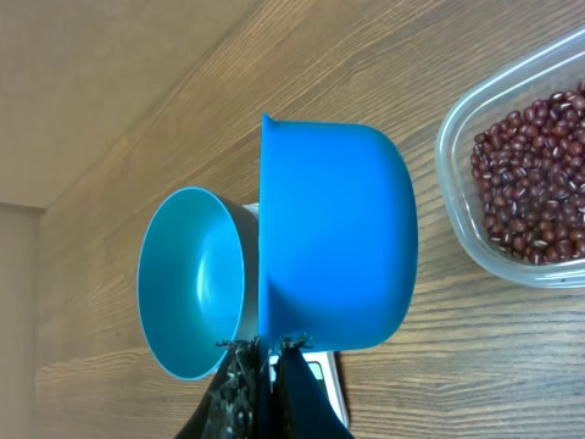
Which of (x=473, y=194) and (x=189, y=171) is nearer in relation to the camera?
(x=473, y=194)

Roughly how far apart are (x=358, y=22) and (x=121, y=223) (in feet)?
1.619

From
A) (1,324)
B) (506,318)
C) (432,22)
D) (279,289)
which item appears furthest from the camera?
(1,324)

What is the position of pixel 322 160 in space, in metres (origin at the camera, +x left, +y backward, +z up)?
(-0.007, -0.096, 0.014)

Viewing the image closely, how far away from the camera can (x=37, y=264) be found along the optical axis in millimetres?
893

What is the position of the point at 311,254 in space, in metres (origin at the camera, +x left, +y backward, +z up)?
(-0.004, -0.089, -0.008)

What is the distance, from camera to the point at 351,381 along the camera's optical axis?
339mm

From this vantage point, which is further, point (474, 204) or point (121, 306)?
point (121, 306)

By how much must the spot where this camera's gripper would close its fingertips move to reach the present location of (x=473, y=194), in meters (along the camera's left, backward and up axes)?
(-0.111, -0.143, 0.049)

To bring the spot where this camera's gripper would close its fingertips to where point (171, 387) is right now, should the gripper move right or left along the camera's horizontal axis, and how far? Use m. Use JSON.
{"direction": "left", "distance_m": 0.155}

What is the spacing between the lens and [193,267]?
1.387 feet

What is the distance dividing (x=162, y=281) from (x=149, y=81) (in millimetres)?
332

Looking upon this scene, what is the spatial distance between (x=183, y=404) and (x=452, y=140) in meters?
0.441

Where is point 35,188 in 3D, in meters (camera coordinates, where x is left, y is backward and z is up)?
(0.560, -0.833, 0.068)

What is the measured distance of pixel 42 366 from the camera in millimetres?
833

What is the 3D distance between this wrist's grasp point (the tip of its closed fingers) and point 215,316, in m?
0.326

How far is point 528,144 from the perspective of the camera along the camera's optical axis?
230mm

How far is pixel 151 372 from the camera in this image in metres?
0.544

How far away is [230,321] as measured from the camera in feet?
1.285

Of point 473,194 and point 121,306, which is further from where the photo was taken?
point 121,306

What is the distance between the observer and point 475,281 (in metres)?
0.282

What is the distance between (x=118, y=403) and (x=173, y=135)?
16.42 inches

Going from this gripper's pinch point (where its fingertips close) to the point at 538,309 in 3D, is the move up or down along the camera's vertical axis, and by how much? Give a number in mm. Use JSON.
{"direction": "down", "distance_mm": 23}

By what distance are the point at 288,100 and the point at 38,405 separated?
856 mm

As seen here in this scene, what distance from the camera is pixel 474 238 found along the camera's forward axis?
223 mm

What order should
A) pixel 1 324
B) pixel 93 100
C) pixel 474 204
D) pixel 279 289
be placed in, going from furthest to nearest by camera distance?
pixel 1 324
pixel 93 100
pixel 474 204
pixel 279 289

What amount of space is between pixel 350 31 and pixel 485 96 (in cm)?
19.8
